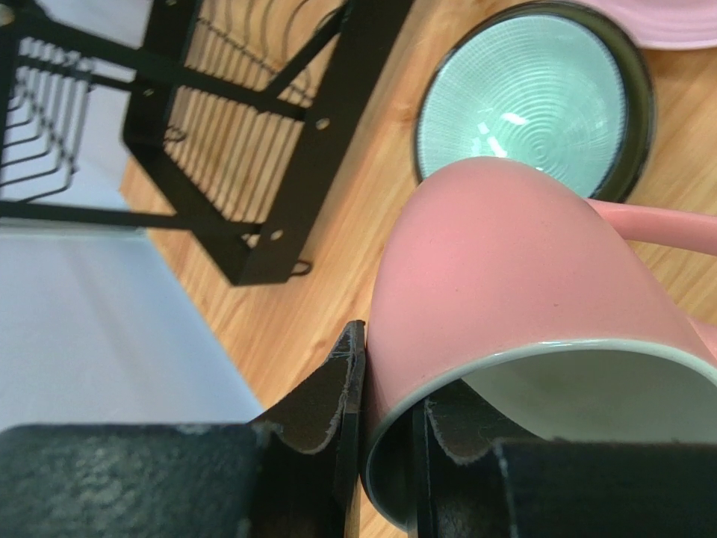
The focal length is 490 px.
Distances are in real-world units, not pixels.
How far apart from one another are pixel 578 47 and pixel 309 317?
1.030 ft

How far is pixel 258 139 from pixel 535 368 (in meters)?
0.413

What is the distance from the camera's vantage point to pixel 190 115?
0.579 meters

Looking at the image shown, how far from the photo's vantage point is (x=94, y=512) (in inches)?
1.23

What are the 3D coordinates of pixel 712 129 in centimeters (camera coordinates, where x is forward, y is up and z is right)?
(23.8, 7.2, 18.4)

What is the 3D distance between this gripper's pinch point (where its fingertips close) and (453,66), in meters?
0.179

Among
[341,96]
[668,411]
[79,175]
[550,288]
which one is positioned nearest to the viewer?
[550,288]

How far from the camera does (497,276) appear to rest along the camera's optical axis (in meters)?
0.092

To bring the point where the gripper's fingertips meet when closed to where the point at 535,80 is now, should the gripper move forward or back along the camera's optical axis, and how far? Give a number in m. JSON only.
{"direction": "forward", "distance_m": 0.101}

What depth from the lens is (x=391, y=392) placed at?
0.300 feet

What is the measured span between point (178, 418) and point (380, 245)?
306mm

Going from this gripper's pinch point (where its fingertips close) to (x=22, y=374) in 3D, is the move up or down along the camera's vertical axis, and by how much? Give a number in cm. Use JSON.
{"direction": "down", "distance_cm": 8.4}

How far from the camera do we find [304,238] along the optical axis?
41.3 centimetres

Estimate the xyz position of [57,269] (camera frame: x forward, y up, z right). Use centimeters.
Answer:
(63.2, -0.1, -37.7)

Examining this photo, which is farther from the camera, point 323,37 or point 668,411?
point 323,37

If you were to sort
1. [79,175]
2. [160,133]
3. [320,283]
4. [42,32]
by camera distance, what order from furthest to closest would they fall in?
1. [79,175]
2. [160,133]
3. [320,283]
4. [42,32]

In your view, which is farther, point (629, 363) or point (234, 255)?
point (234, 255)

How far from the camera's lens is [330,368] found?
10.2 centimetres

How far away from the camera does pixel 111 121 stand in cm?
66.0

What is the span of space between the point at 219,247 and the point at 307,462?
426 millimetres

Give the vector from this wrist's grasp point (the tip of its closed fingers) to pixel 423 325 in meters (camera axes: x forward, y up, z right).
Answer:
(-0.054, 0.009, 0.003)

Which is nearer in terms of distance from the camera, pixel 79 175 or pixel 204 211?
pixel 204 211

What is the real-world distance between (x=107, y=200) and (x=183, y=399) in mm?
346

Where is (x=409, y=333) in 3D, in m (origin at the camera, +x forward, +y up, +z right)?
(0.096, -0.013, 0.010)

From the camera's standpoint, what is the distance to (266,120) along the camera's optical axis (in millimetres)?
487

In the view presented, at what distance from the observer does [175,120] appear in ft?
1.937

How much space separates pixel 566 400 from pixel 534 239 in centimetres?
6.2
